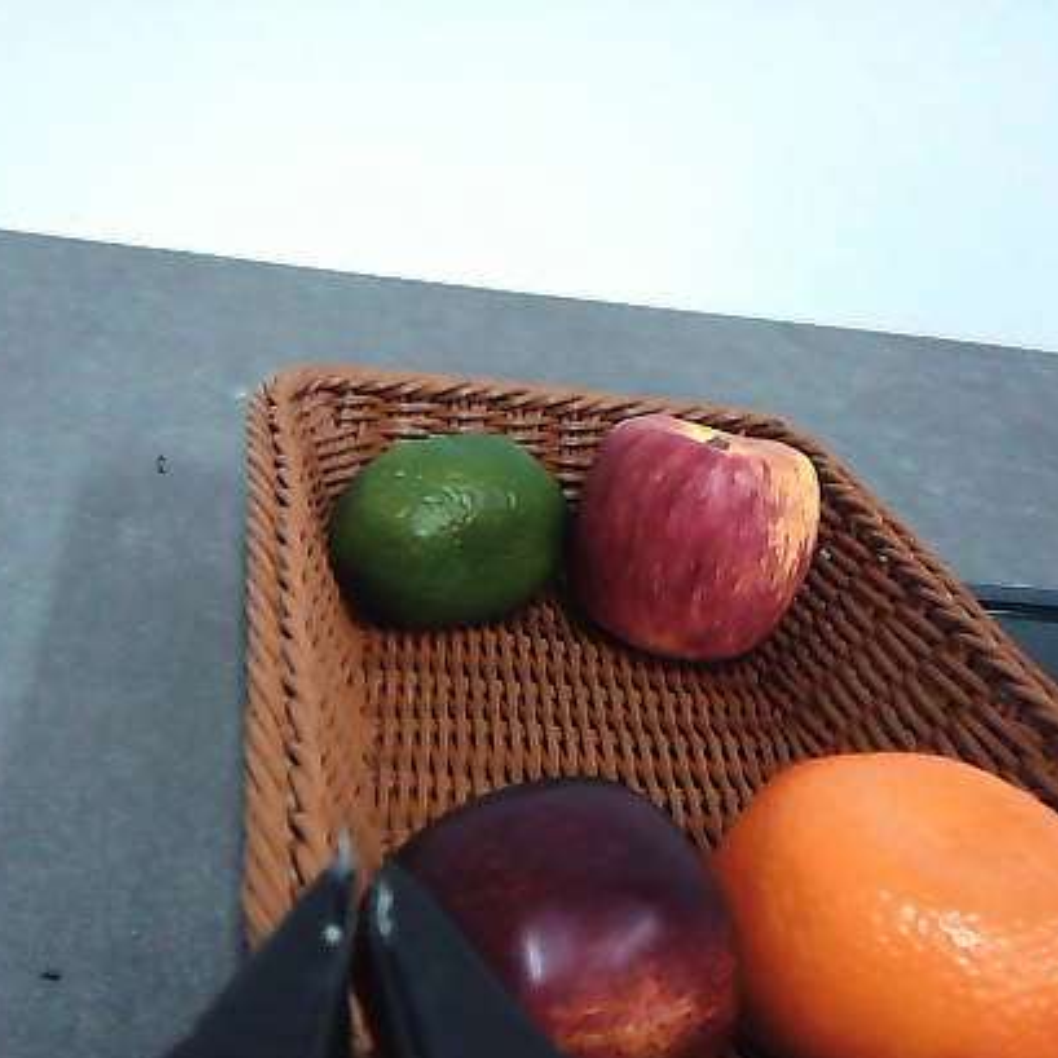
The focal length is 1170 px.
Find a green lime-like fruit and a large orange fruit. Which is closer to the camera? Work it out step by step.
Green lime-like fruit: at (448, 529), depth ~ 33.6 cm
Large orange fruit: at (927, 927), depth ~ 20.8 cm
Comparison: 20.8 < 33.6
Closer to the camera: large orange fruit
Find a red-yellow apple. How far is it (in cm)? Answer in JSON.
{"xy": [697, 539], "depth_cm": 33.3}
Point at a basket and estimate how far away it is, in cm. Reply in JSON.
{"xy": [547, 725], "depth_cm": 33.6}
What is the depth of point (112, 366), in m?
0.544
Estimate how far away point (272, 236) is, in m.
0.699
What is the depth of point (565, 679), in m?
0.357
